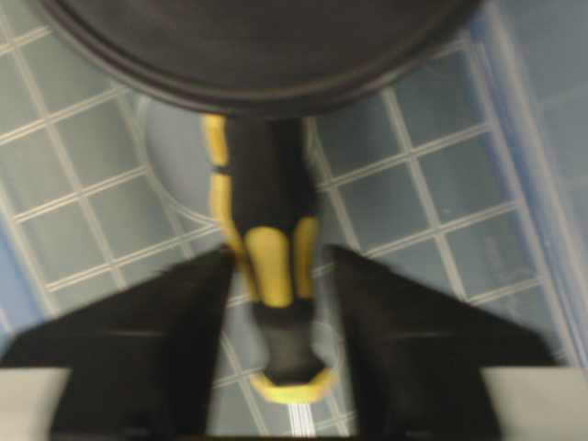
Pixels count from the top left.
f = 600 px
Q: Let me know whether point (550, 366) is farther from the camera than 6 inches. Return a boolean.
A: False
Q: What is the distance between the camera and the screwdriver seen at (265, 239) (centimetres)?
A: That's 13 centimetres.
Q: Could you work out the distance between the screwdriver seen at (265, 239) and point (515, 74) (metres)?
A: About 0.09 metres apart.
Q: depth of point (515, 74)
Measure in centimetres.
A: Close to 17 centimetres.
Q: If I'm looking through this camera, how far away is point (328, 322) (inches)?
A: Its depth is about 8 inches.
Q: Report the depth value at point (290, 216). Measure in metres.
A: I'd say 0.13 metres.
